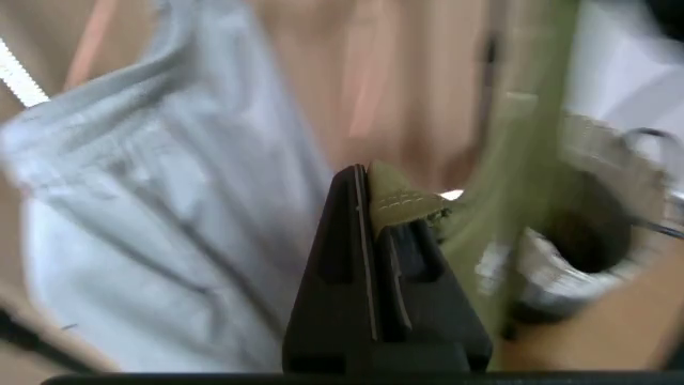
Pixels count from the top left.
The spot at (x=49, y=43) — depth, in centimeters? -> Maybe 40.4cm.
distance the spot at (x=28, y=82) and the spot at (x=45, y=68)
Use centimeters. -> Best guess: 2.5cm.
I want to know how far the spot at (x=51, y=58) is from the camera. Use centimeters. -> I'd say 41.1cm.
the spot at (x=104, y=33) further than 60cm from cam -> No.
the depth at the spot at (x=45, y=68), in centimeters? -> 41.3cm, roughly.
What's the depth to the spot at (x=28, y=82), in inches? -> About 16.1in.
